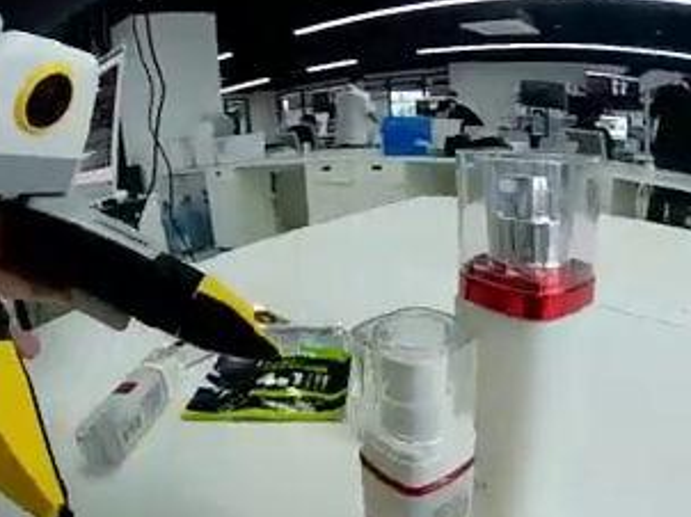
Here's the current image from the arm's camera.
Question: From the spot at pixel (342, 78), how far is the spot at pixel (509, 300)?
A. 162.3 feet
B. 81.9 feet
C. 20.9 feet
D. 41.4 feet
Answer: C

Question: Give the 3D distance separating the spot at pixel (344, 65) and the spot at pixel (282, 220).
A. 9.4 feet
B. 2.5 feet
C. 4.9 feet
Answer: A

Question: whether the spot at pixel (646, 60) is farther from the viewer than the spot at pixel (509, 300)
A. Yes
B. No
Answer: A

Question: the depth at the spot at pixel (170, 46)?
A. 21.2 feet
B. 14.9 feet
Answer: B

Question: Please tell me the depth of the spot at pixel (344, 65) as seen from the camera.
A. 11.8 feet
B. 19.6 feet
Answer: B

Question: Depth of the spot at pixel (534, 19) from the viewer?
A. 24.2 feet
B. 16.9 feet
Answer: B

